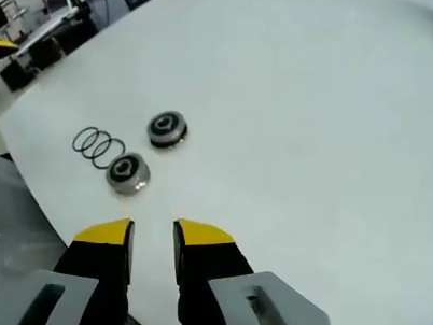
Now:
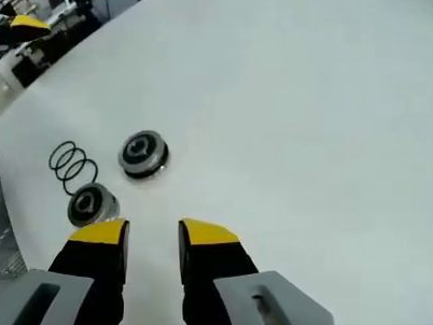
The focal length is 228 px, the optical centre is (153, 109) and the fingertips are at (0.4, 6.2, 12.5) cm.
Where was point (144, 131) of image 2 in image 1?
[167, 112]
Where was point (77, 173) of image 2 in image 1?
[104, 151]
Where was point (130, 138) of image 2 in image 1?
[156, 117]
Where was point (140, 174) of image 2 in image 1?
[166, 144]
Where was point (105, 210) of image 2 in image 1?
[142, 172]
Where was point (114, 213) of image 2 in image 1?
[148, 176]
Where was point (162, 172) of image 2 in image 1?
[183, 143]
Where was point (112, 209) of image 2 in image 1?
[146, 172]
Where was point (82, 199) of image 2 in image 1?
[120, 165]
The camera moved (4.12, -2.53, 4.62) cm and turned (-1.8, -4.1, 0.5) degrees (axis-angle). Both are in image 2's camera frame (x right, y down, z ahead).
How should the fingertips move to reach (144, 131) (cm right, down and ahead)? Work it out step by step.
Same point in image 1: (167, 112)
Lens distortion: small
Corrected for the turn = (167, 112) rotated by (1.8, 4.1, -0.5) degrees = (183, 105)
Disparity in x = 183 − 144 = 39 px
Pixels from centre = 183 − 153 = 30 px
Depth = (focal length × move right − pixels from centre × move ahead) ÷ disparity = (228 × 4.12 − 30 × 4.62) ÷ 39 = (939.36 − 138.6) ÷ 39 = 800.76 ÷ 39 = 20.5 cm
Right of the camera = (x − centre x) × depth ÷ focal length = (144 − 153) × 20.5 ÷ 228 = -0.8 cm
Down from the camera = (y − centre y) × depth ÷ focal length = (131 − 109) × 20.5 ÷ 228 = 2.0 cm
From the fingertips = (right, down, depth) − fingertips = (-0.8, 2.0, 20.5) − (0.4, 6.2, 12.5) = (-1.2, -4.2, 8.0) cm
Would the fingertips close on that exact spot? no
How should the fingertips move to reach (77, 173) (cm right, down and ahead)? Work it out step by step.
Same point in image 1: (104, 151)
Lens distortion: too large to triangulate
Depth by eye ≈ 22.4 cm
Right of the camera ≈ -8.1 cm
Down from the camera ≈ 6.8 cm
From the fingertips = (right, down, depth) − fingertips = (-8.1, 6.8, 22.4) − (0.4, 6.2, 12.5) = (-8.5, 0.6, 9.9) cm
Would the fingertips close on that exact spot? no
